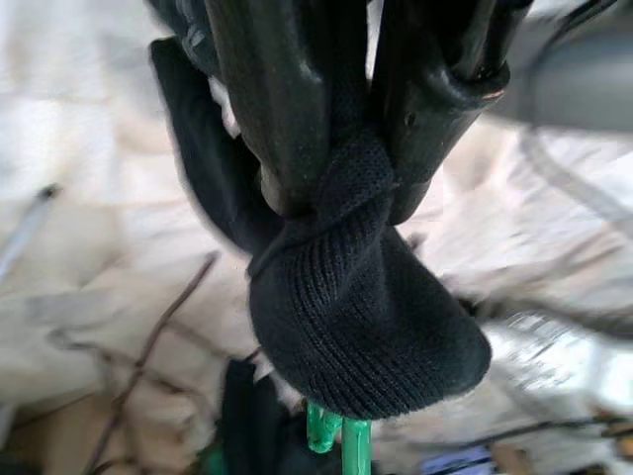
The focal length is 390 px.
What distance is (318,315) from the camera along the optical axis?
0.064 m

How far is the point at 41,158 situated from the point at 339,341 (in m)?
1.011

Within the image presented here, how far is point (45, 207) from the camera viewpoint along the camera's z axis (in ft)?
3.016

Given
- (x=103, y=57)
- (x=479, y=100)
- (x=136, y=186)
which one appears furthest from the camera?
(x=136, y=186)

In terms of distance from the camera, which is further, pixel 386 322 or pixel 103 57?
pixel 103 57

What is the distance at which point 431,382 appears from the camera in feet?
0.219

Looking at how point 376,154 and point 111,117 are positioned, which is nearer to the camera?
point 376,154

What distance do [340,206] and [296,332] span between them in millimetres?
23

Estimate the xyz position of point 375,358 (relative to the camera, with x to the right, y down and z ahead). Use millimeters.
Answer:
(10, 18, 63)

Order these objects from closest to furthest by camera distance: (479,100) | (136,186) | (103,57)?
(479,100) → (103,57) → (136,186)

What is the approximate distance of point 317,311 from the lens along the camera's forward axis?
2.53 inches

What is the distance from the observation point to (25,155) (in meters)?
0.845

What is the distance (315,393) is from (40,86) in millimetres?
964

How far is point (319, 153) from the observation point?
0.207ft

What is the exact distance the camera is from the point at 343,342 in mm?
64

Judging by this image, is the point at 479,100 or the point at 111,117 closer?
the point at 479,100

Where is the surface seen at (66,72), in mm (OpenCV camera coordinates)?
(-493, -342, 779)

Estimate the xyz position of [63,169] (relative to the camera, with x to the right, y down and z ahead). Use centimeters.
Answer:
(-56.0, -16.8, 87.5)

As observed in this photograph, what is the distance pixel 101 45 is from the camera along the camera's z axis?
76.4cm

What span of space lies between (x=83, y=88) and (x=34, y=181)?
0.822ft

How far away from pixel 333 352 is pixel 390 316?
0.011 meters

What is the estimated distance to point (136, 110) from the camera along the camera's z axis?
83.4cm

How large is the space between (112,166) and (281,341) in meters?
0.957
